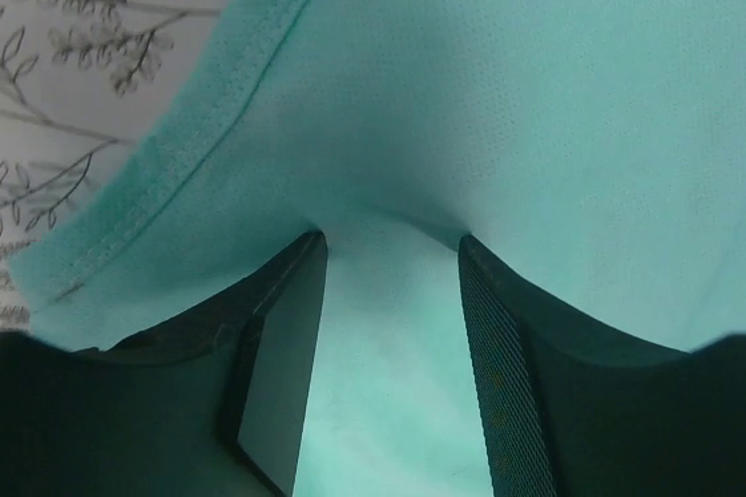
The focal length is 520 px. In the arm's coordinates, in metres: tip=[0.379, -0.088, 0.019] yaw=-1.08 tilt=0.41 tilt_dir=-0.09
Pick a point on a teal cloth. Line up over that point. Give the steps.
Teal cloth: at (560, 59)
Spot straight below the gripper: (387, 245)
Error right in the picture: about 0.044 m
Error up in the picture: about 0.051 m
Picture right, in the arm's axes = (cos(yaw), sin(yaw)) = (cos(-1.08), sin(-1.08)) = (0.471, -0.882)
Picture up, in the arm's axes = (-sin(yaw), cos(yaw)) = (0.882, 0.471)
Move = error right * picture right + error up * picture up = 0.044 * (0.471, -0.882) + 0.051 * (0.882, 0.471) = (0.066, -0.015) m
Goal = tip + move = (0.379, -0.088) + (0.066, -0.015) = (0.445, -0.103) m
Length of the move = sqrt(0.066^2 + (-0.015)^2) = 0.068 m
Lined up already (within 0.02 m)? 0.068 >= 0.02, so no
